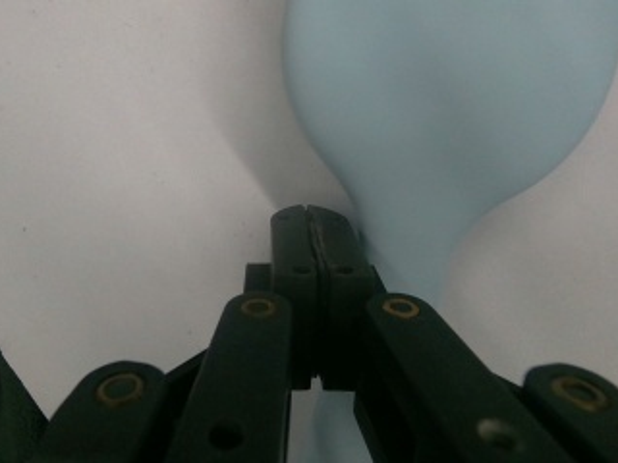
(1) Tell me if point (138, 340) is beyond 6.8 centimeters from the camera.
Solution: yep
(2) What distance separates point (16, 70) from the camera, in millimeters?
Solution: 119 millimeters
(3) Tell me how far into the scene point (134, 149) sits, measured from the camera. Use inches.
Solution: 4.8 inches
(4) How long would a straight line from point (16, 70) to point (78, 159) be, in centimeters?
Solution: 3.3 centimeters
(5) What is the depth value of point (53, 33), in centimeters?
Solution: 11.9 centimeters
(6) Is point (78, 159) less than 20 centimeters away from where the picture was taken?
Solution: yep
